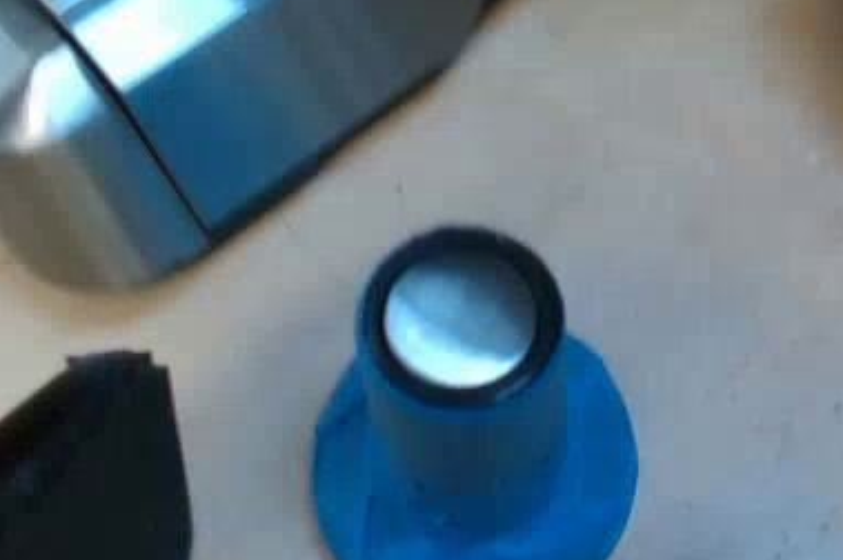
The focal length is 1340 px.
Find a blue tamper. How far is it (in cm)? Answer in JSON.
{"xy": [474, 443], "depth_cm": 16.1}
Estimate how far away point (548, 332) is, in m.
0.158
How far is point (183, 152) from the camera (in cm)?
20.7
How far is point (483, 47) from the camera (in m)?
0.262
